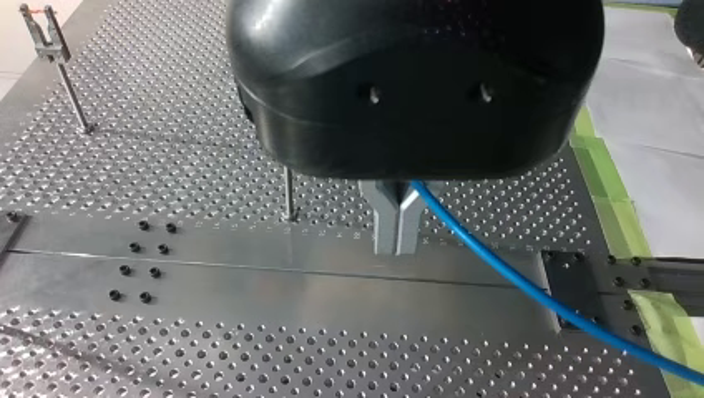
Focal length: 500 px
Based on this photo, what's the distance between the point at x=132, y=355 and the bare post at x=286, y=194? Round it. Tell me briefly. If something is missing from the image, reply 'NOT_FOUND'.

Close to 0.22 m.

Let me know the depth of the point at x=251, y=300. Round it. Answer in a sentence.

The point at x=251, y=300 sits about 0.51 m away.

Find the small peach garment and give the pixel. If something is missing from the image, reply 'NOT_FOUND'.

NOT_FOUND

